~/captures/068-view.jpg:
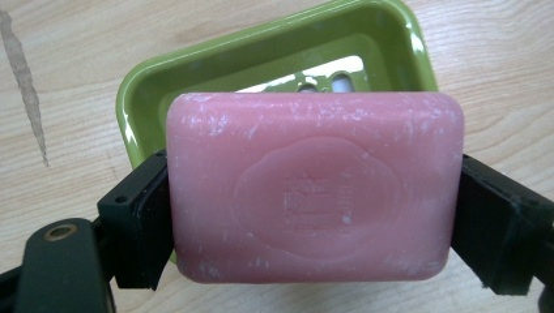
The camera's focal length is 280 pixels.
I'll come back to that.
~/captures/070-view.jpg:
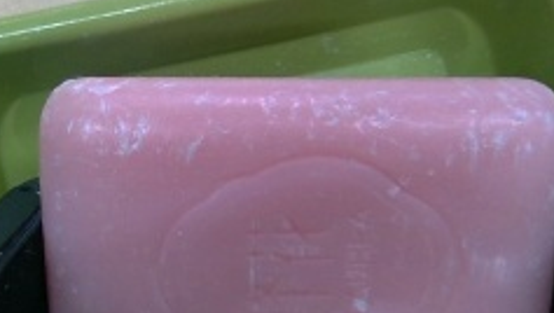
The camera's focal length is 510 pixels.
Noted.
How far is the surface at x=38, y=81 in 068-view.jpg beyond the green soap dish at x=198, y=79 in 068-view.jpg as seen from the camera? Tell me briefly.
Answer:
The surface at x=38, y=81 in 068-view.jpg sits 2.6 centimetres further back.
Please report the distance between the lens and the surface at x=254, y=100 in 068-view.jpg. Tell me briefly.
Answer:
6.9 centimetres from the camera.
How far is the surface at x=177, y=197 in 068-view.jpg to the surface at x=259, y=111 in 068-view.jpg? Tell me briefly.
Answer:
3.1 centimetres
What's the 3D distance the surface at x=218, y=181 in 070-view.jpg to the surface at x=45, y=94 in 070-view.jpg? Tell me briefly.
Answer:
That's roughly 6.0 centimetres.
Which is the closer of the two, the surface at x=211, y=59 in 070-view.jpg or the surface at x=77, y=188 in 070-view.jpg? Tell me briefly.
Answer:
Going with the surface at x=77, y=188 in 070-view.jpg.
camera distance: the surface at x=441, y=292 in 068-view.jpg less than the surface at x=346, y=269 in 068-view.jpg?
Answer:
Nope.
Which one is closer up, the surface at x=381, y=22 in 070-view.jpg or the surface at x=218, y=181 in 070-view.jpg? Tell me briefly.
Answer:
It looks like the surface at x=218, y=181 in 070-view.jpg is nearer.
